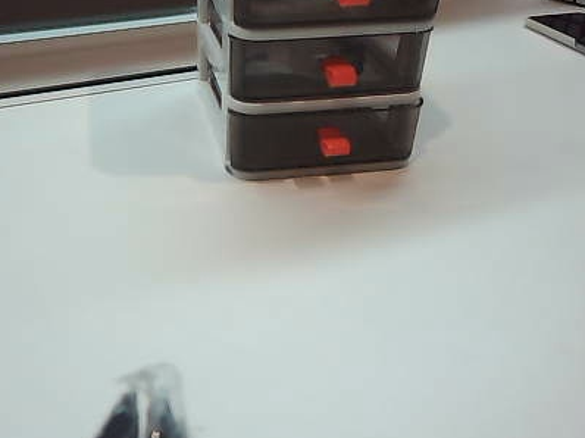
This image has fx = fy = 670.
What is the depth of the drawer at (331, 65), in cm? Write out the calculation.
True span ~ 12.6 cm
Edge pixels: (229, 69), (421, 63)
Apparent span = sqrt((421 - 229)**2 + (69 - 63)**2) = 192 px
Distance = focal length * true span / apparent span = 670 * 12.6 / 192 = 44.0 cm
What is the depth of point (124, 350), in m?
0.316
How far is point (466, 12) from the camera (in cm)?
78.4
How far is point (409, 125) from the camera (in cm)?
45.5
